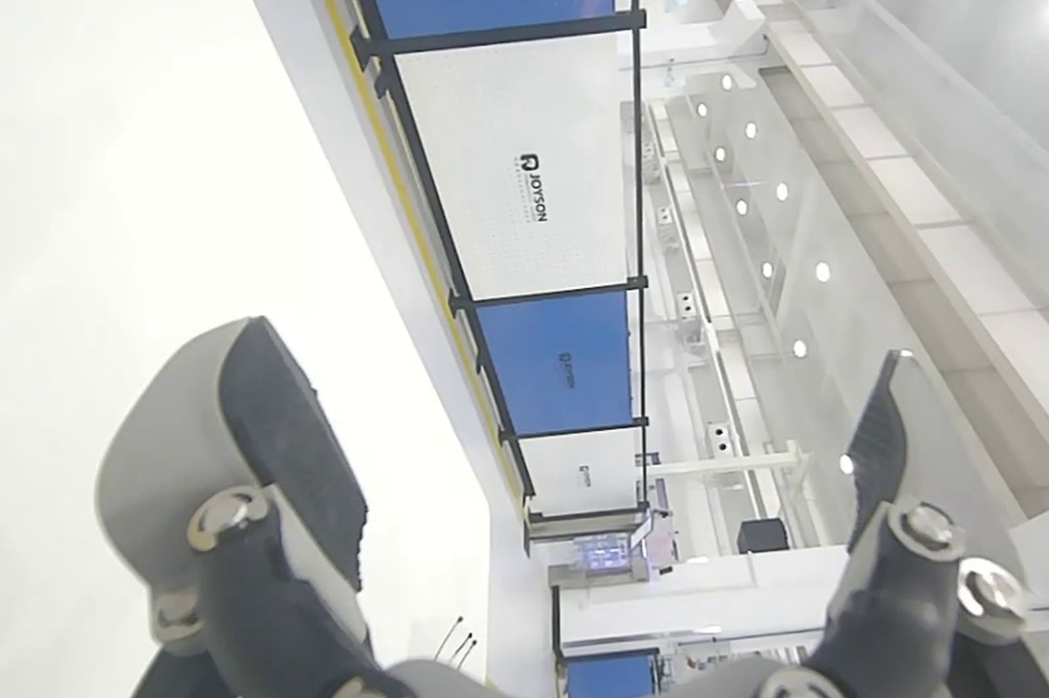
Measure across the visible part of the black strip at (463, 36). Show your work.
Actual size ≈ 97.2 cm
Endpoints: (362, 48), (647, 17)
Size in the image = √((647 - 362)² + (48 - 17)²) = 287 px
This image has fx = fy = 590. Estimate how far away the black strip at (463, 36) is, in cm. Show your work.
Depth = focal length · actual size / size in the image = 590 · 97.2 / 287 = 199.8 cm
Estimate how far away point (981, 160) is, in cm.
358.2
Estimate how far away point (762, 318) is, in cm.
627.6
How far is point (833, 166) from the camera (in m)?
4.970
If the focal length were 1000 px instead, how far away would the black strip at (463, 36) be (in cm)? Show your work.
Depth = focal length · actual size / size in the image = 1000 · 97.2 / 287 = 338.7 cm
